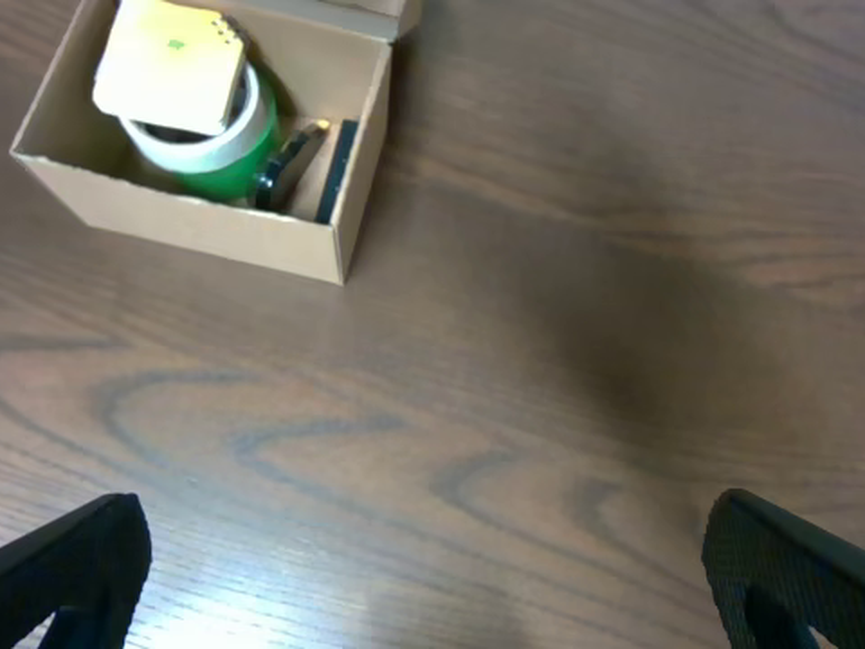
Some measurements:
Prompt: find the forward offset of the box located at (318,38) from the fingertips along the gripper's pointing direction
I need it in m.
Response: Around 0.347 meters to go.

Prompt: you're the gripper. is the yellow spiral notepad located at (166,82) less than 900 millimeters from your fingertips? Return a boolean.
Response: true

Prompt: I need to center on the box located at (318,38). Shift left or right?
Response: From what I can see, left.

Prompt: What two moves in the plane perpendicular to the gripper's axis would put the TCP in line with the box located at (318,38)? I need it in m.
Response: Go 0.071 meters left and 0.081 meters up.

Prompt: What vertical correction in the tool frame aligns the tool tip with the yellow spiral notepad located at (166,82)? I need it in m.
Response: The gripper should go 0.057 meters up.

